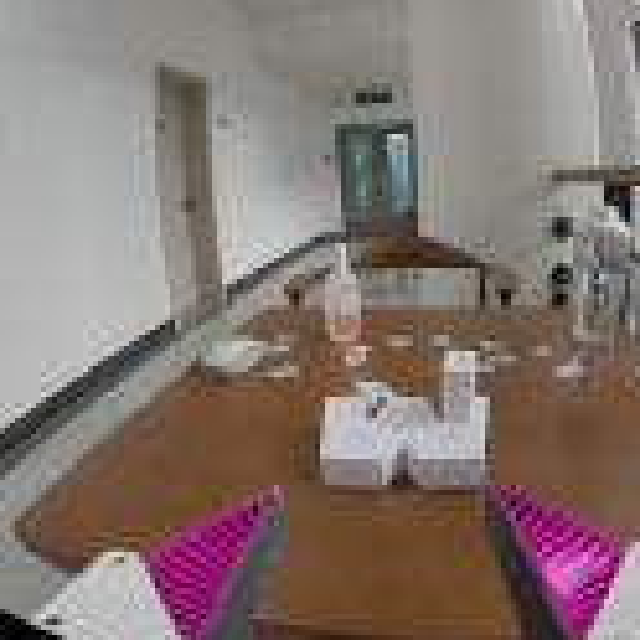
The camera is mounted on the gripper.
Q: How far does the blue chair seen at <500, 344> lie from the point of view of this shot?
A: I can't spot any blue chair.
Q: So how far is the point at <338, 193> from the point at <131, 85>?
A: Approximately 5.07 metres.
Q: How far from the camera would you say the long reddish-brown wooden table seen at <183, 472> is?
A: The depth is 0.40 metres.
